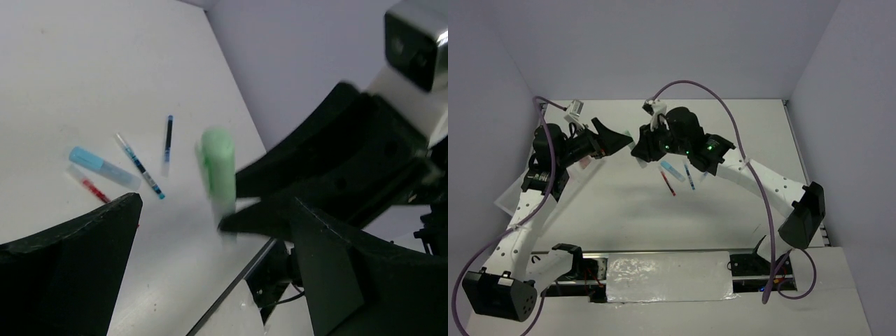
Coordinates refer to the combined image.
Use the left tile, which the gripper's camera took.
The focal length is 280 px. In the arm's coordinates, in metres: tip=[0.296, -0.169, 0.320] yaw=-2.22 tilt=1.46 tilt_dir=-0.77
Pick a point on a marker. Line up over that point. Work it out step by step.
Marker: at (217, 171)
Going straight down, the gripper lands at: (36, 269)
Offset right in the picture ≈ -0.006 m (as if seen from straight overhead; perspective puts the point's pixel right of the landing spot)
Offset up in the picture ≈ 0.013 m
Picture right, in the arm's axes = (cos(yaw), sin(yaw)) = (cos(-2.22), sin(-2.22)) = (-0.605, -0.797)
Picture up, in the arm's axes = (-sin(yaw), cos(yaw)) = (0.797, -0.605)
Move = offset right × picture right + offset up × picture up = -0.006 × (-0.605, -0.797) + 0.013 × (0.797, -0.605) = (0.014, -0.003) m
New position = tip + move = (0.296, -0.169) + (0.014, -0.003) = (0.310, -0.172) m
Length of the move = √(0.014² + (-0.003)²) = 0.014 m
Lined up before moving (within 0.02 m)? 0.014 < 0.02, so yes
